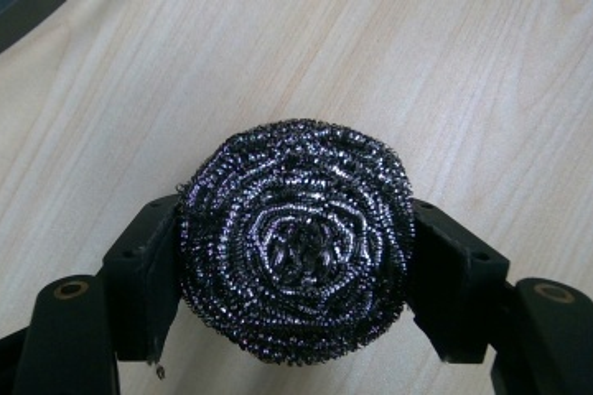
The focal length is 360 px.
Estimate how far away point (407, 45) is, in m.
0.14
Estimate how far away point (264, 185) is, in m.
0.08
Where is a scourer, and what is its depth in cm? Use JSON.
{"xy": [295, 209], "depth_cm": 8.1}
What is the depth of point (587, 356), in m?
0.05
